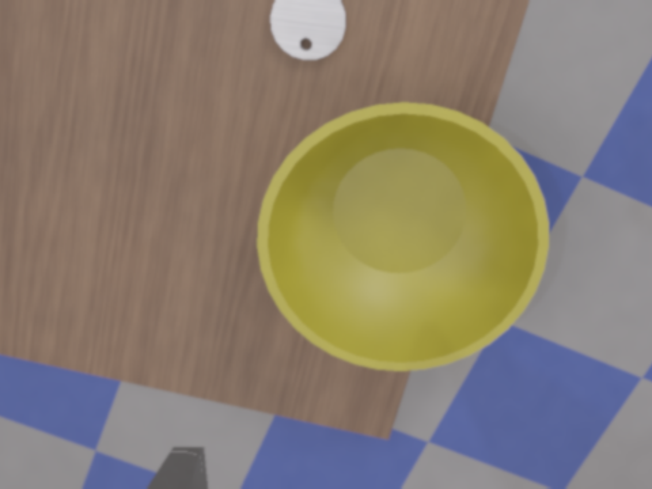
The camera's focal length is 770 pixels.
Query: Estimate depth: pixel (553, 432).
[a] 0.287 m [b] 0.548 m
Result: [a]
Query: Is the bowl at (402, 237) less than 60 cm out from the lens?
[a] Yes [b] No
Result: [a]
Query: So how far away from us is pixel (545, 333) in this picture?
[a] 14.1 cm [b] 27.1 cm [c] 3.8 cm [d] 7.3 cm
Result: [b]
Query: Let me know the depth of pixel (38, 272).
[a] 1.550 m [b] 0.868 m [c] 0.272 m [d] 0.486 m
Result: [c]
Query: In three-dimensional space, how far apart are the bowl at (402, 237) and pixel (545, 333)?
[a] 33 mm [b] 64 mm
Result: [b]
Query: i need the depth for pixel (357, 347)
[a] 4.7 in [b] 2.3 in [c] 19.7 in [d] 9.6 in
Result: [d]
